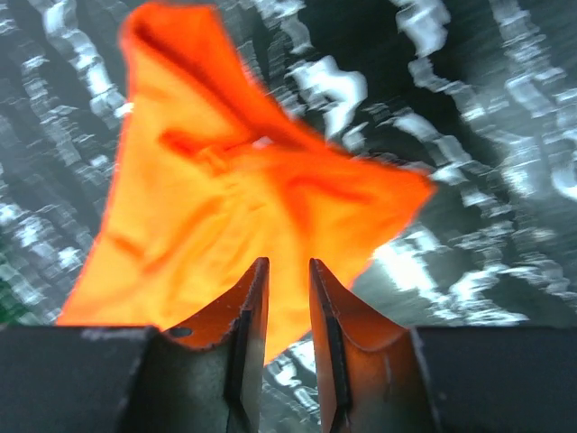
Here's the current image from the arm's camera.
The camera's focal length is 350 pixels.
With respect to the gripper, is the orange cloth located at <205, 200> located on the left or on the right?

left

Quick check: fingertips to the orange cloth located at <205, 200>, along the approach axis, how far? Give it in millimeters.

around 83 mm

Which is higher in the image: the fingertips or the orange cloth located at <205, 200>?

the orange cloth located at <205, 200>

